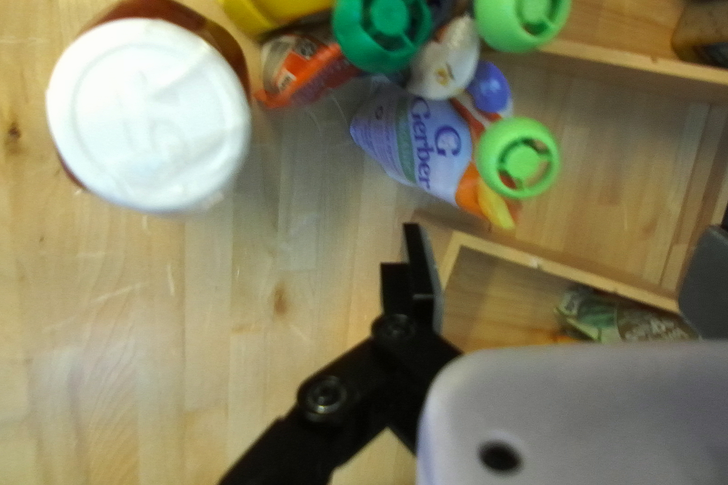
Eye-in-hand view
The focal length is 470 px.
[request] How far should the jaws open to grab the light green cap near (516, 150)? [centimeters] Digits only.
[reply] 3.3
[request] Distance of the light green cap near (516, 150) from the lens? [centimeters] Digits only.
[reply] 17.8
